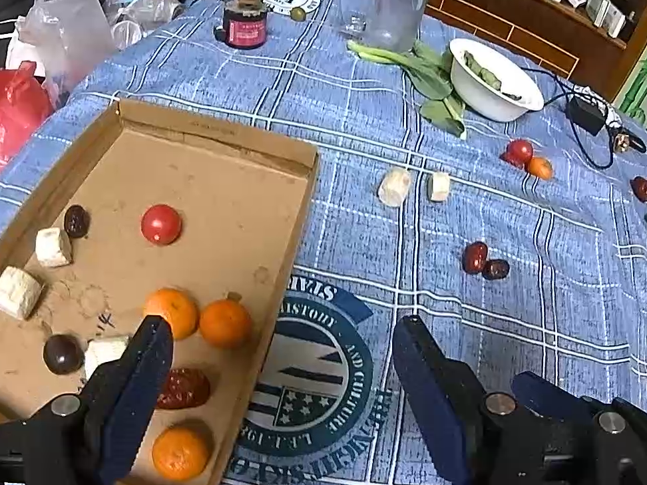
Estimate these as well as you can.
<question>Check whether the tomato measures more than 8 centimetres from side to side. (yes/no)</question>
<answer>No.</answer>
<question>Measure the tomato at pixel (160, 223) to the shallow cardboard tray at pixel (218, 146), straight line. No need to be exact.</question>
<answer>Around 11 centimetres, point to point.</answer>
<question>How far away does the tomato sit from the point where this was shot? No need to be exact.</question>
<answer>I'd say 29 centimetres.</answer>
